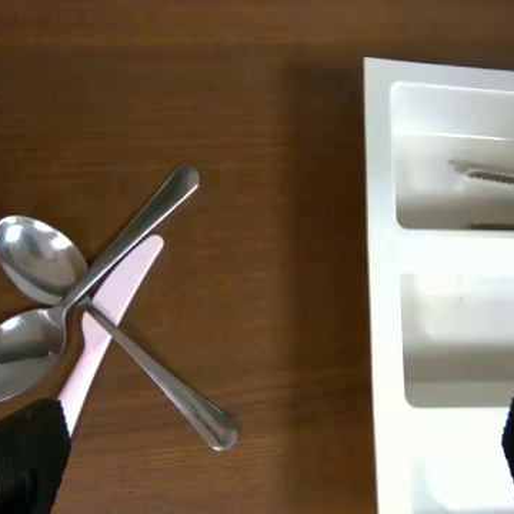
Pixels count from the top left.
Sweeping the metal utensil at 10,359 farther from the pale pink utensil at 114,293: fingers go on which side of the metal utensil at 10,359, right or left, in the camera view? Right
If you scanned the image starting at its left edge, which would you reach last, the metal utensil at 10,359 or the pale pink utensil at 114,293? The pale pink utensil
